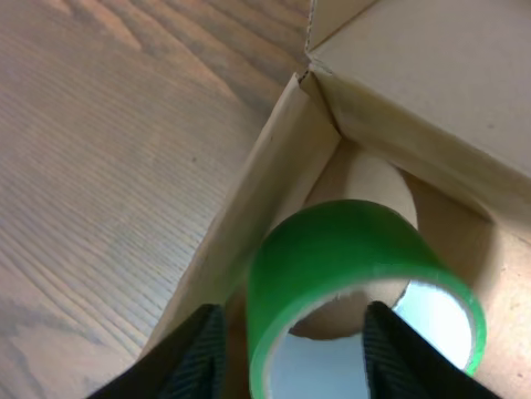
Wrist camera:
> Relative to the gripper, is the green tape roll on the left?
no
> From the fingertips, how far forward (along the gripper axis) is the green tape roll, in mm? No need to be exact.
32 mm
